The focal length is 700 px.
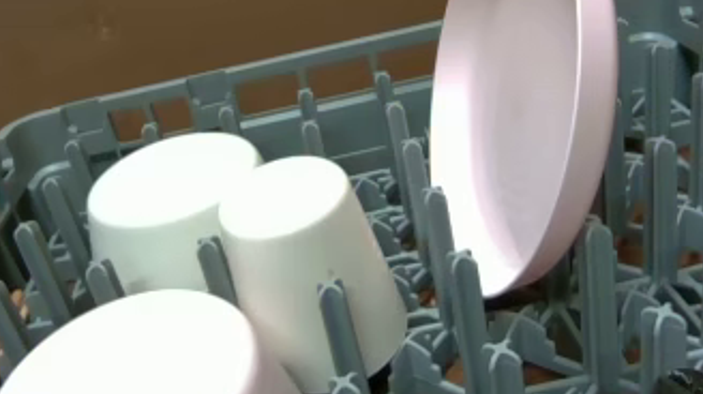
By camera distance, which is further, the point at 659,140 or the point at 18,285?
the point at 18,285

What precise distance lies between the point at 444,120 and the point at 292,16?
9.00 inches

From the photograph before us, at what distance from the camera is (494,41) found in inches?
14.61

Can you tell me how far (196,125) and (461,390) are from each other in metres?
0.28

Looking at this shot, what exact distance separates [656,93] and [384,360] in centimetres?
28.1

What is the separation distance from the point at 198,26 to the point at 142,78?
0.223ft

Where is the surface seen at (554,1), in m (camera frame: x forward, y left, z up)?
(0.316, -0.092, 0.090)

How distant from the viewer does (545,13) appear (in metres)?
0.33

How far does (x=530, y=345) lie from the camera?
319mm

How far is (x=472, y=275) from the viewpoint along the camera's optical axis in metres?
0.27

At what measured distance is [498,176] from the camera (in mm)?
359

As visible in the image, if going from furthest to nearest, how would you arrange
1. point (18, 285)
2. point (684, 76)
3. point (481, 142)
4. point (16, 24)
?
1. point (16, 24)
2. point (684, 76)
3. point (18, 285)
4. point (481, 142)

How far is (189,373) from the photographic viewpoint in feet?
0.77

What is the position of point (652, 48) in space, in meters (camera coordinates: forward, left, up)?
(0.474, -0.204, 0.102)

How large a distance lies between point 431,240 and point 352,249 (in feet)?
0.18

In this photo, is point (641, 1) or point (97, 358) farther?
point (641, 1)

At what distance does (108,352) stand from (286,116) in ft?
0.92

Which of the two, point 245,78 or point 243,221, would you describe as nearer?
point 243,221

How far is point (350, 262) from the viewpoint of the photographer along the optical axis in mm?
282

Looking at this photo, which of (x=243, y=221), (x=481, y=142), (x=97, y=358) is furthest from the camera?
(x=481, y=142)

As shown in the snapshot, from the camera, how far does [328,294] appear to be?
0.27m

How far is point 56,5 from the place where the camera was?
55.1cm

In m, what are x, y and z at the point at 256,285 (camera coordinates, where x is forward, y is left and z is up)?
(0.281, 0.039, -0.035)
